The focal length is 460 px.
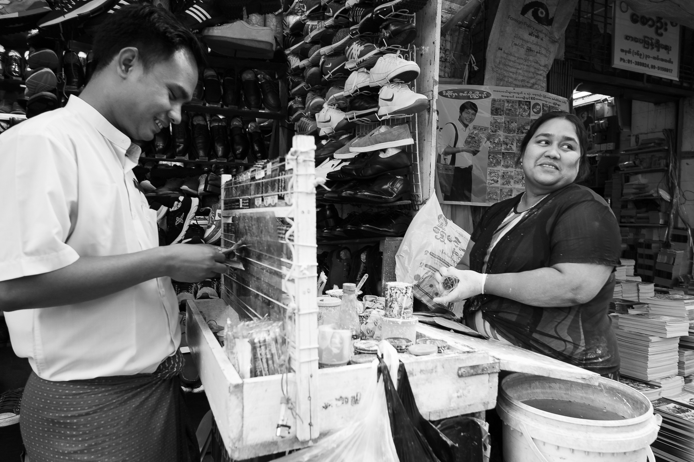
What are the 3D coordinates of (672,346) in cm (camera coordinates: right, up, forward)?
(205, -73, 283)

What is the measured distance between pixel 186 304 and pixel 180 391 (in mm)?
667

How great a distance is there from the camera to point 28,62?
3.21m

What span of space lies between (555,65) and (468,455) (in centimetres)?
375

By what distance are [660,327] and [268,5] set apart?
335 cm

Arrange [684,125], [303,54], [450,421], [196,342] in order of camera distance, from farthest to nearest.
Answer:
1. [684,125]
2. [303,54]
3. [196,342]
4. [450,421]

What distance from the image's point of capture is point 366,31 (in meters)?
2.82

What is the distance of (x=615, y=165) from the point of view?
18.9 feet

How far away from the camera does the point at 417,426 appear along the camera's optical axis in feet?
3.61

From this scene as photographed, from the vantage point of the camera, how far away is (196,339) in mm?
1562

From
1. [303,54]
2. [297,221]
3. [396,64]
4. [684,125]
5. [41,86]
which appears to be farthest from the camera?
[684,125]

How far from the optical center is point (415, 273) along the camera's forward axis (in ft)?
7.29

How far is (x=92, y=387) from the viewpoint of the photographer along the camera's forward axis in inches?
44.8

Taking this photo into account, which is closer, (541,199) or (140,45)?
(140,45)

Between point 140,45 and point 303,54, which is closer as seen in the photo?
point 140,45

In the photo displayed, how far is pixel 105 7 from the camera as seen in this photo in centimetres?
304

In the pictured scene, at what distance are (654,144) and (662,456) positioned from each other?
379cm

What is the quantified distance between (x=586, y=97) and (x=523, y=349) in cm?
666

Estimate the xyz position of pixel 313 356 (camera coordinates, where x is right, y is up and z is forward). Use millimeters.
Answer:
(-69, -263, 961)

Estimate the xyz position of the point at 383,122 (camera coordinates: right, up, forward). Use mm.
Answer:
(219, 648, 2742)

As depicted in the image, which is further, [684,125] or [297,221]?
[684,125]

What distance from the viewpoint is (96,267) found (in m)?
1.01

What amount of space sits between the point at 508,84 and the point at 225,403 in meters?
3.26
